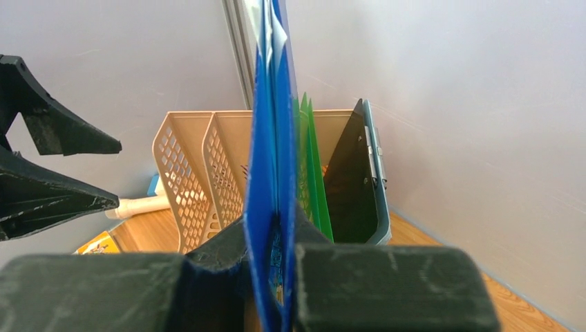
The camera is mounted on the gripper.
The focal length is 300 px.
How far back from the point at x=553, y=42 is the point at x=94, y=30 along the optical axis? Measure in cm.
Answer: 19.9 cm.
How far back from the point at x=336, y=280 is the point at x=199, y=217 along the optical axis? Measure in cm.
Answer: 58.9 cm.
How far back from the point at x=20, y=207 is the point at x=382, y=165 along the optical axis? Measure in cm.
Answer: 12.5 cm.
In the actual world, the point at x=553, y=42 is how far from the point at x=199, y=217? Measure in cm.
Answer: 60.8 cm.
